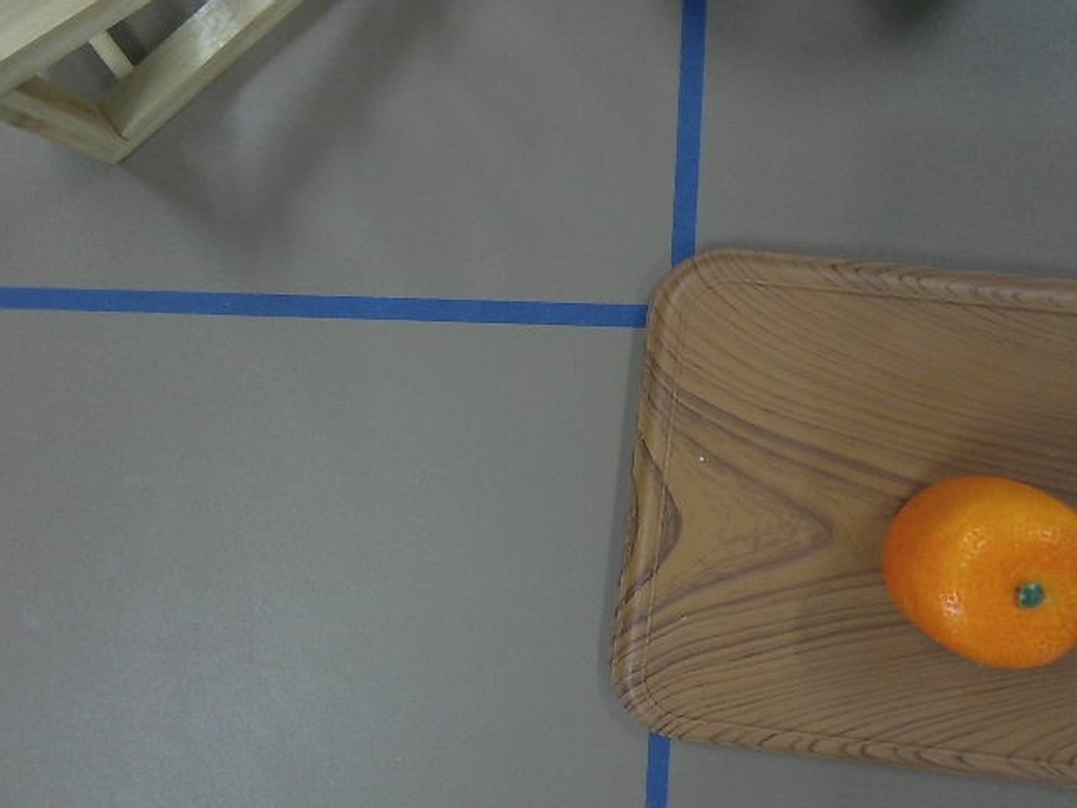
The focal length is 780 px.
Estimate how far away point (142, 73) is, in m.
0.33
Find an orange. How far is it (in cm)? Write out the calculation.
Location: (980, 571)
Edge pixels: (979, 477), (979, 664)
Apparent size = 664 - 477 = 187 px
Actual size ≈ 7.0 cm
Depth = focal length · actual size / apparent size = 780 · 7.0 / 187 = 29.2 cm
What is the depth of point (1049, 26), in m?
0.32
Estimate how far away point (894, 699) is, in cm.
34.1
